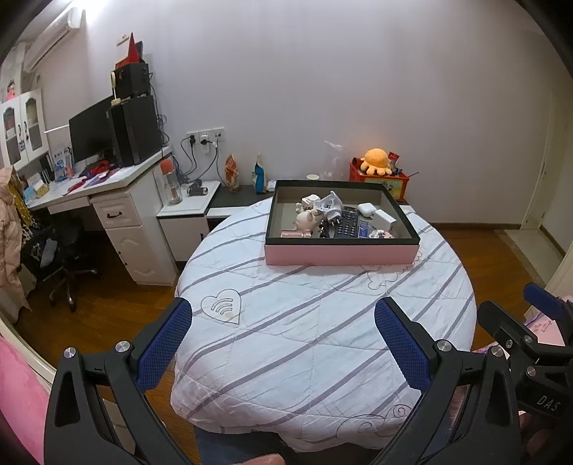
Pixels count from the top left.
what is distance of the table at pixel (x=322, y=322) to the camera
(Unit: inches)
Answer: 11.5in
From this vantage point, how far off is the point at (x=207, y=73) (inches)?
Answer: 38.2in
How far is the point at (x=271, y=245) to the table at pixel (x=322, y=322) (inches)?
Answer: 5.9in
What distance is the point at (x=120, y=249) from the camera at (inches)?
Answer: 41.1in
